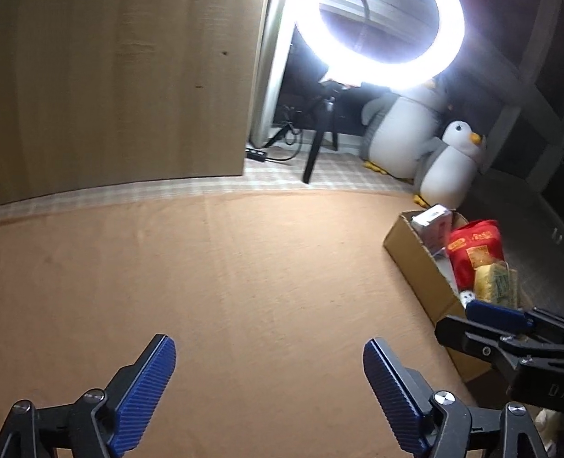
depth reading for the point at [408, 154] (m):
0.566
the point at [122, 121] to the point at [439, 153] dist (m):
0.572
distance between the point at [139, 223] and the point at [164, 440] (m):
0.279
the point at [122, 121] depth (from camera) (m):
0.358
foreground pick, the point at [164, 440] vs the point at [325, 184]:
point at [164, 440]
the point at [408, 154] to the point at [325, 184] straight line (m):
0.218
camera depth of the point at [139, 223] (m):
0.357
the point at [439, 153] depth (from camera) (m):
0.497
